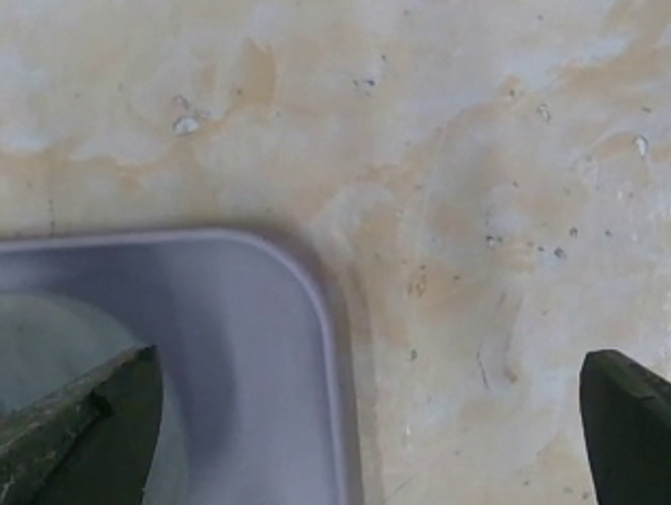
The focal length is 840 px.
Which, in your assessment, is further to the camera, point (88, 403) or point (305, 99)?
point (305, 99)

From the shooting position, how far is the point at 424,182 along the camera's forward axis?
0.25m

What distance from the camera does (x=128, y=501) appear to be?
0.438 feet

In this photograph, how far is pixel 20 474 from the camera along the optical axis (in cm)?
9.5

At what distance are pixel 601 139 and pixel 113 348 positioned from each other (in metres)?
0.15

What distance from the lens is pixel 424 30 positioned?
248mm

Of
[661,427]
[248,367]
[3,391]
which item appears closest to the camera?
[661,427]

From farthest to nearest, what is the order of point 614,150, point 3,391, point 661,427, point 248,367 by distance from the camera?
point 248,367 → point 614,150 → point 3,391 → point 661,427

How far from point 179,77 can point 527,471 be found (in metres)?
0.16

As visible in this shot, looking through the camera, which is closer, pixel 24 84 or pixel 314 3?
pixel 314 3

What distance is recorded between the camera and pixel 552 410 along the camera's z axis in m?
0.25

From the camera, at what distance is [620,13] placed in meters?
0.24

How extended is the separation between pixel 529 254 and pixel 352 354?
63mm

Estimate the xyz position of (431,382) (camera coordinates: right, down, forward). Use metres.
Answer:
(0.030, 0.040, 0.258)

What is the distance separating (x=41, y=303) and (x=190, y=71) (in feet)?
0.28

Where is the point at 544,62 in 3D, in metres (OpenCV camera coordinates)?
(0.062, -0.056, 0.243)

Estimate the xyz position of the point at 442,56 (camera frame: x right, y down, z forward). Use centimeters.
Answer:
(3.2, -5.9, 24.8)

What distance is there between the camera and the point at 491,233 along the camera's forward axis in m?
0.25

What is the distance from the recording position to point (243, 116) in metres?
0.26

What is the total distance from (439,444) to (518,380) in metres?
0.03

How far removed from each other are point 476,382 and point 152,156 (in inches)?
4.88

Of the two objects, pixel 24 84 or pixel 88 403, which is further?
pixel 24 84

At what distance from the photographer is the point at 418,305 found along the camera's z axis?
0.843ft
